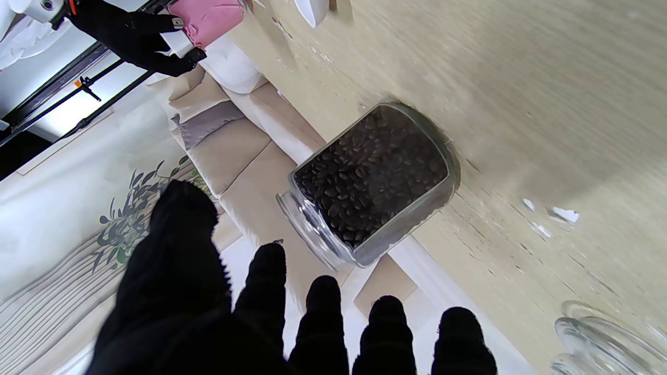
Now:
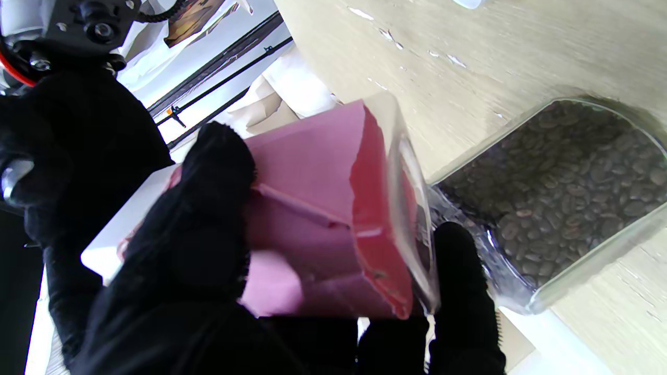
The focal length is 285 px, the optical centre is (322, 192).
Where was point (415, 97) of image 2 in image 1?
[312, 82]
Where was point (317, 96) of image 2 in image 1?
[243, 67]
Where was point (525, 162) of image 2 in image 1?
[349, 157]
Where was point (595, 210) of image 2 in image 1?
[392, 191]
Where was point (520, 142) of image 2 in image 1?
[350, 140]
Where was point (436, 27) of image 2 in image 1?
[308, 28]
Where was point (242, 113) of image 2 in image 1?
[162, 86]
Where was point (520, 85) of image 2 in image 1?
[367, 87]
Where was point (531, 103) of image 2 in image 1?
[376, 101]
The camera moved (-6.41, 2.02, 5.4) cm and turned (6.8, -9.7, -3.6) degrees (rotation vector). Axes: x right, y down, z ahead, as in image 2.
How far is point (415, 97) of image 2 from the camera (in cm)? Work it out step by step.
Match in image 1: (312, 82)
Lens distortion: small
With the camera's turn undone = (312, 82) rotated by (-6.8, 9.7, 3.6) degrees = (366, 120)
Disparity in x = 366 - 415 = -49 px
Pixels from centre = 366 - 322 = 44 px
Depth = (focal length * move right - pixels from centre * move ahead) / disparity = (285 * (-6.41) - 44 * 5.4) / (-49) = (-1826.85 - 237.6) / (-49) = -2064.45 / (-49) = 42.1 cm
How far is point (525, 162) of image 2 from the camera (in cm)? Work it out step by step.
Match in image 1: (349, 157)
Lens distortion: small
With the camera's turn undone = (349, 157) rotated by (-6.8, 9.7, 3.6) degrees = (400, 194)
Disparity in x = 400 - 525 = -125 px
Pixels from centre = 400 - 322 = 78 px
Depth = (focal length * move right - pixels from centre * move ahead) / disparity = (285 * (-6.41) - 78 * 5.4) / (-125) = (-1826.85 - 421.2) / (-125) = -2248.05 / (-125) = 18.0 cm
